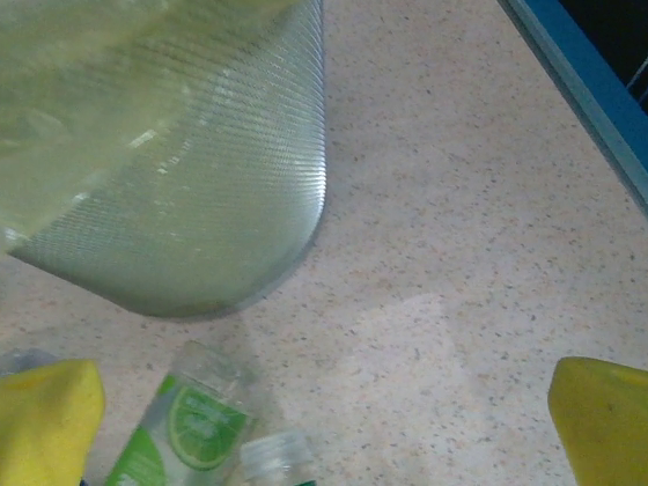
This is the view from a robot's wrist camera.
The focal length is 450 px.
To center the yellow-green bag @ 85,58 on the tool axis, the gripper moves 0.061 m to the left and 0.057 m up.
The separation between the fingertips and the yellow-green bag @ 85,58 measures 0.098 m.
